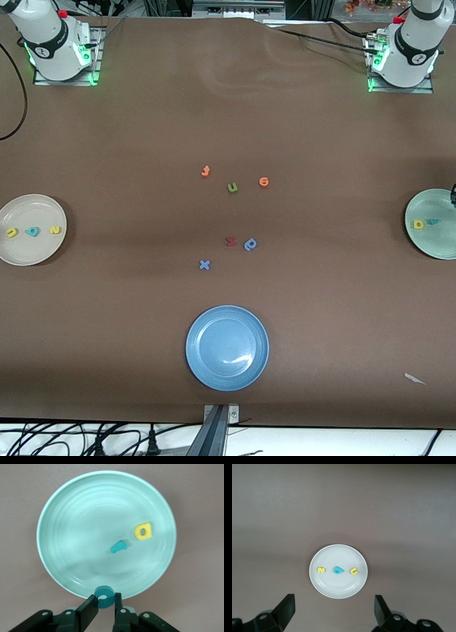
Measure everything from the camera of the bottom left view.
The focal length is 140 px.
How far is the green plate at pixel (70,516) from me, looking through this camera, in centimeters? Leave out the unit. 19.5
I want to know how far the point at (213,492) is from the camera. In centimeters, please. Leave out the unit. 20.3
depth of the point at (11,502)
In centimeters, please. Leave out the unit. 18.7
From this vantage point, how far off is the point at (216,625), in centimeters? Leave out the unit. 32.0
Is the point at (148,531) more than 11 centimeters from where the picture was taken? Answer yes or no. Yes
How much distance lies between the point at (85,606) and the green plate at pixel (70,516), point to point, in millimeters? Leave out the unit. 126
